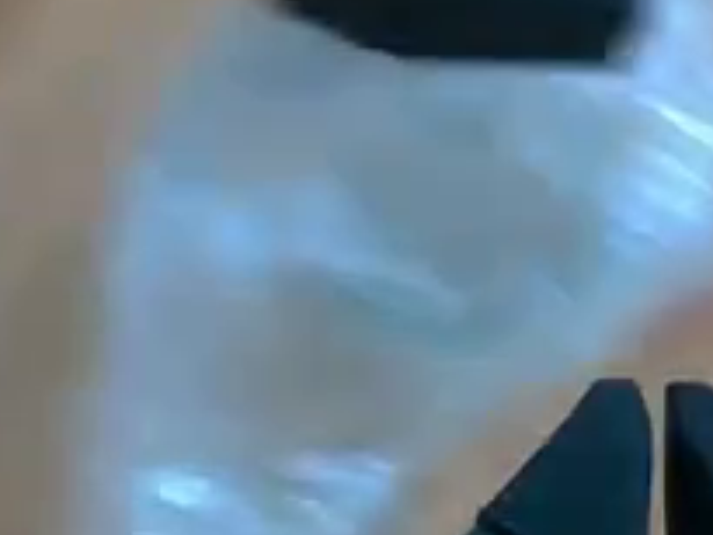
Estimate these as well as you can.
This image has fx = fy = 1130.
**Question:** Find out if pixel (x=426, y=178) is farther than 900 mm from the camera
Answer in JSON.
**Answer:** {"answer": false}

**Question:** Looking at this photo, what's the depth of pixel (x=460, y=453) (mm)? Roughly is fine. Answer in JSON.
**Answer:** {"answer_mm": 368}

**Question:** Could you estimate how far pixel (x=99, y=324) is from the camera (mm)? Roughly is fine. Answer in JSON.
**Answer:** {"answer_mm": 392}

